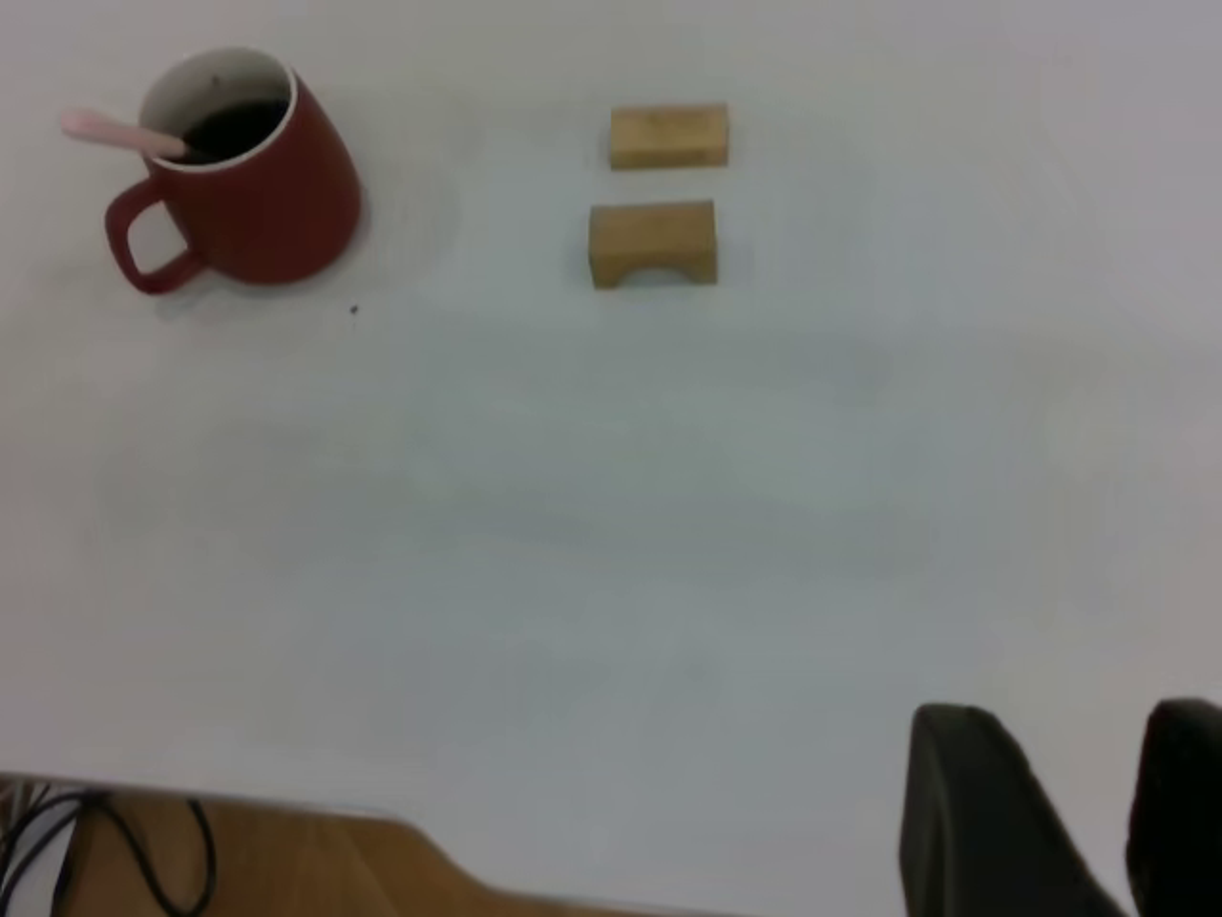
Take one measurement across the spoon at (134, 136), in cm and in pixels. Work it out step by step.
Actual size ≈ 6.7 cm
Edge pixels: (62, 118), (202, 154)
Apparent size = sqrt((202 - 62)^2 + (154 - 118)^2) = 145 px
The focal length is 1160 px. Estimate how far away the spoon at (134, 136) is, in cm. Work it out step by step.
Distance from the camera = focal length * actual size / apparent size = 1160 * 6.7 / 145 = 53.6 cm
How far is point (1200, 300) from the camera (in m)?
0.532
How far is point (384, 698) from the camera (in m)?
0.491
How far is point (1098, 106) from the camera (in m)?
0.587
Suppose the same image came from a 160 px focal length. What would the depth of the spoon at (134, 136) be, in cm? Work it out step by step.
Distance from the camera = focal length * actual size / apparent size = 160 * 6.7 / 145 = 7.4 cm
